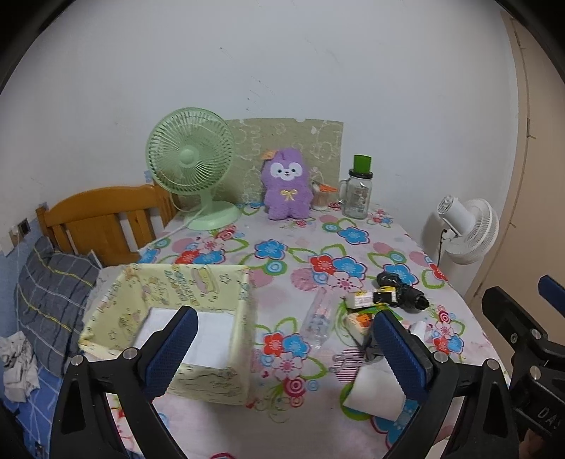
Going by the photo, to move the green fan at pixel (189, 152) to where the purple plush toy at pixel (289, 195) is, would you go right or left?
right
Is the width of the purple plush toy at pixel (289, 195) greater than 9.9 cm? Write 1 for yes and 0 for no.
1
